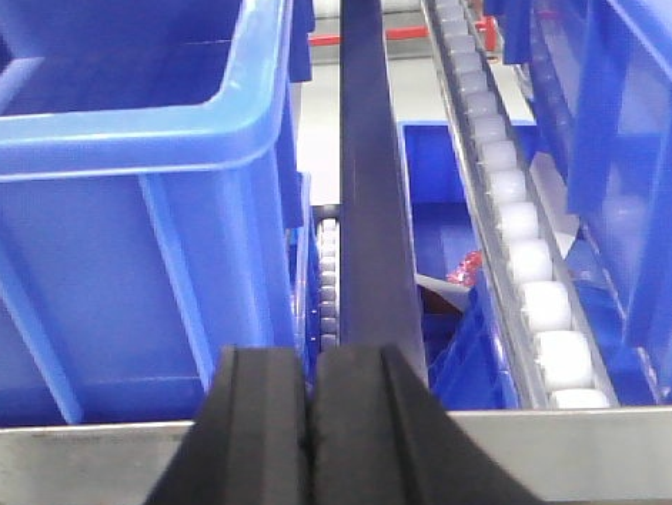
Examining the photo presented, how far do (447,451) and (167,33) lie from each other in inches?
24.85

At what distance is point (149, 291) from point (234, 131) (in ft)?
0.281

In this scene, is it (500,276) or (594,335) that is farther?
(500,276)

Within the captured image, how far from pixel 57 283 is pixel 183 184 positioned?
0.240 ft

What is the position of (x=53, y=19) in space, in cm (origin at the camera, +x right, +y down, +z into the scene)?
(-26.2, -21.7, 64.1)

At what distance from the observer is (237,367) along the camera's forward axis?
10.8cm

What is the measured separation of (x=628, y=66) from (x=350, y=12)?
1.282ft

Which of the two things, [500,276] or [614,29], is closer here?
[614,29]

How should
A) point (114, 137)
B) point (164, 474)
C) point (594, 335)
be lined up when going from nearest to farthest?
point (164, 474), point (114, 137), point (594, 335)

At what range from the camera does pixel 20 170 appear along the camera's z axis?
0.219 meters

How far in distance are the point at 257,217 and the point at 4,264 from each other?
0.306ft

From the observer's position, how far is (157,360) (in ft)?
0.970

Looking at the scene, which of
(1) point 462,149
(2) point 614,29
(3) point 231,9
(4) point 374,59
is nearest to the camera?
(2) point 614,29

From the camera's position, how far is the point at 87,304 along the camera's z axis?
10.79 inches

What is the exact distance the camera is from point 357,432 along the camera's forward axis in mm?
95

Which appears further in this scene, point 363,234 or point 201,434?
point 363,234

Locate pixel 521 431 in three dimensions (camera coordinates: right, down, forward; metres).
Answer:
(0.078, 0.076, 0.314)

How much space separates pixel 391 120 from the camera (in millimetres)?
494

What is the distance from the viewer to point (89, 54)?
0.663 m

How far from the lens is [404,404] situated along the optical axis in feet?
0.317

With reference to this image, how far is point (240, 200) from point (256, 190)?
1.5cm

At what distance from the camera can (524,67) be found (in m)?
0.551

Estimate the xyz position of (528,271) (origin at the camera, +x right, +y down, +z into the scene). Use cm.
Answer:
(10.9, 1.1, 41.1)
